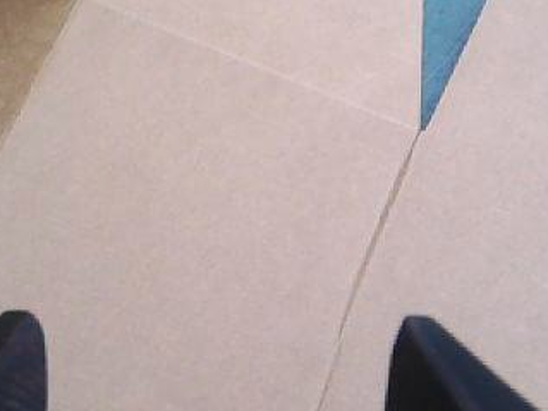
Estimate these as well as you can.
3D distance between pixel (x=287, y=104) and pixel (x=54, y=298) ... 149 millimetres
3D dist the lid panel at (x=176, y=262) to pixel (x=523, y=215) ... 162 millimetres
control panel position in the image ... No control panel visible
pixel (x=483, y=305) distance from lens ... 393 millimetres
